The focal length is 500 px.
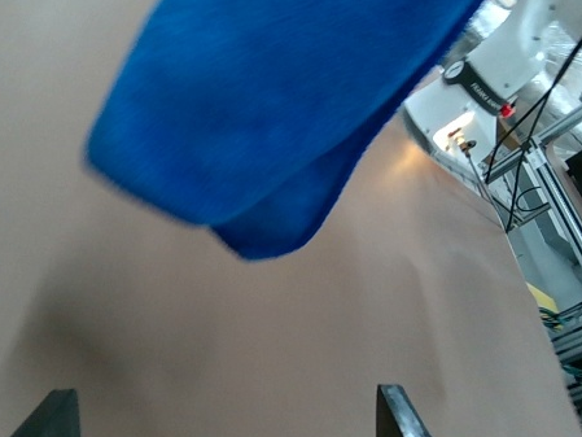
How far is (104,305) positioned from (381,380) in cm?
27.8

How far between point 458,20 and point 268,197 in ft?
0.36

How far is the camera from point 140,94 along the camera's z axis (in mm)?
206

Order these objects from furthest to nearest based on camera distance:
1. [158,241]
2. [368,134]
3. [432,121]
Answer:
1. [432,121]
2. [158,241]
3. [368,134]

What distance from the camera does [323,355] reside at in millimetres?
451

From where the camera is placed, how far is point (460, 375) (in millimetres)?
587

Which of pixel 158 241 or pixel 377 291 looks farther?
pixel 377 291

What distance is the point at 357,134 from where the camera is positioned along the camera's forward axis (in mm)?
231

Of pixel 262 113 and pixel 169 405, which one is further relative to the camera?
pixel 169 405

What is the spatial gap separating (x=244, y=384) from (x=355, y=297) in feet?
0.64

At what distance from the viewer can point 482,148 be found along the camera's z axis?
1018 mm

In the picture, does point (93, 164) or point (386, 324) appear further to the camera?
point (386, 324)

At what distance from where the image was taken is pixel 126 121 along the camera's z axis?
210 mm

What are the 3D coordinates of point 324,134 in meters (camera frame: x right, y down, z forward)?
(0.014, -0.036, 0.214)

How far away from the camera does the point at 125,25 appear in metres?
0.54

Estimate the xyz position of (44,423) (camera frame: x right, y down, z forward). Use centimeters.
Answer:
(-6.3, 5.3, 12.6)

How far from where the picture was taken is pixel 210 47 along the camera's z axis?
198 mm

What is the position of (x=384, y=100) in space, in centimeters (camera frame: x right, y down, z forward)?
(3.9, -5.0, 21.4)

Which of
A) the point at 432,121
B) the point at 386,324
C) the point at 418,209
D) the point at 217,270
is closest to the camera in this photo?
the point at 217,270

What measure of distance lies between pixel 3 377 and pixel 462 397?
0.47m

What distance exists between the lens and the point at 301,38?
0.649 ft

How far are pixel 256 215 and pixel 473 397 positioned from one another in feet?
1.46
